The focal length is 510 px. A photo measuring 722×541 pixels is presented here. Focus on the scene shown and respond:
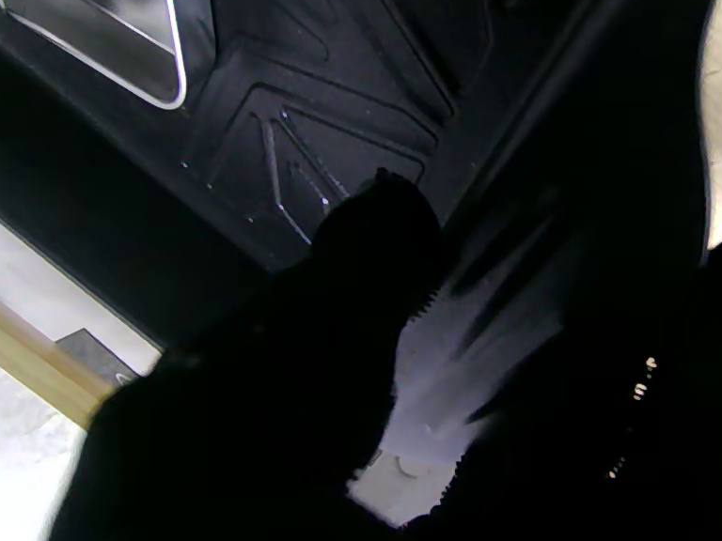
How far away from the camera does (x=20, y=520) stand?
0.464 metres

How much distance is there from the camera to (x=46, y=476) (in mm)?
479

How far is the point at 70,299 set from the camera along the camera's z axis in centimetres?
52.9

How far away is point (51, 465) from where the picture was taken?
484 mm
